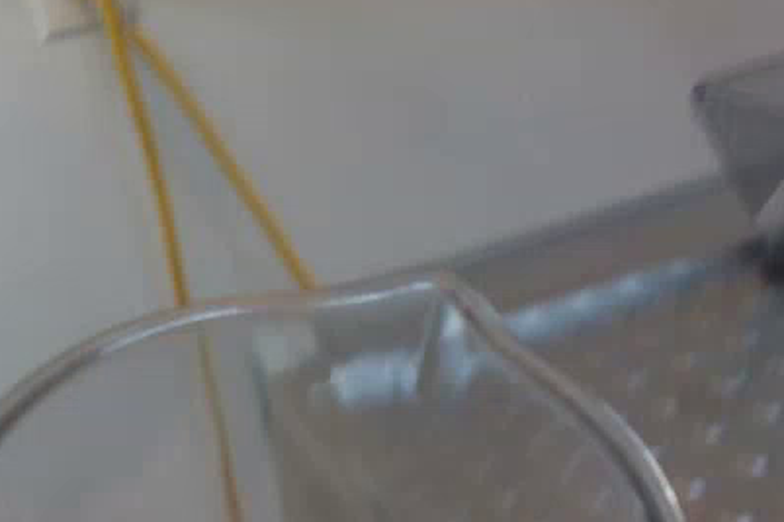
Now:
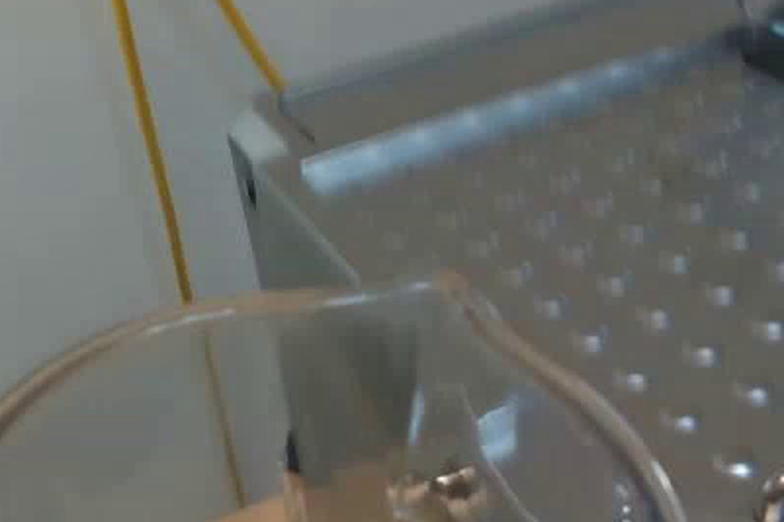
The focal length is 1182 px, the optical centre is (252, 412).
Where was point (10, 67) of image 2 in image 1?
[63, 281]
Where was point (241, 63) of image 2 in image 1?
[285, 276]
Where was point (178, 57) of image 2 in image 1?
[224, 271]
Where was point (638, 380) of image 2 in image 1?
out of view
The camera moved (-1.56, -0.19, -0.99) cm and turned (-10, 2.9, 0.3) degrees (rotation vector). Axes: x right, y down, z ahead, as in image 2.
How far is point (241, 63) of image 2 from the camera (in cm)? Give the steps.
Same point in image 1: (285, 276)
Lens distortion: small
Corrected for the turn = (285, 276) rotated by (10, -2.9, -0.3) degrees = (224, 60)
Shift in x = 224 - 241 = -17 px
Pixels from centre = 224 - 252 = -28 px
Depth = (focal length * move right - pixels from centre * move ahead) / shift = (1182 * (-1.56) - (-28) * (-0.99)) / (-17) = (-1843.92 - 27.72) / (-17) = -1871.64 / (-17) = 110.1 cm
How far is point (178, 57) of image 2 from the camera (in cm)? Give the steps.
Same point in image 1: (224, 271)
Lens distortion: small
Corrected for the turn = (224, 271) rotated by (10, -2.9, -0.3) degrees = (160, 55)
Shift in x = 160 - 178 = -18 px
Pixels from centre = 160 - 252 = -92 px
Depth = (focal length * move right - pixels from centre * move ahead) / shift = (1182 * (-1.56) - (-92) * (-0.99)) / (-18) = (-1843.92 - 91.08) / (-18) = -1935 / (-18) = 107.5 cm
